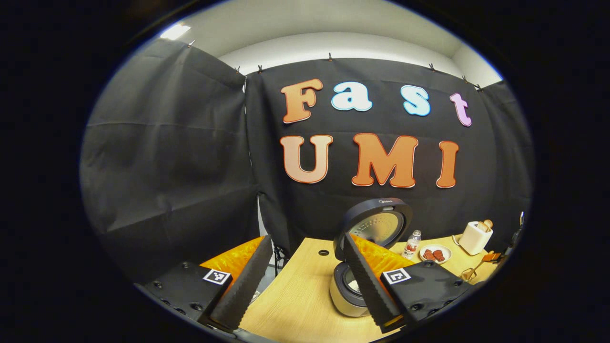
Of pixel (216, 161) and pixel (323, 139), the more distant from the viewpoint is pixel (323, 139).
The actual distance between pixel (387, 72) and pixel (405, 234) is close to 1.15 m.
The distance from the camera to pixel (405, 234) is 0.72 m.
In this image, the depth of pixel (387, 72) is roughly 0.65 m.
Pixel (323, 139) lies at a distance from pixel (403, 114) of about 0.51 m.
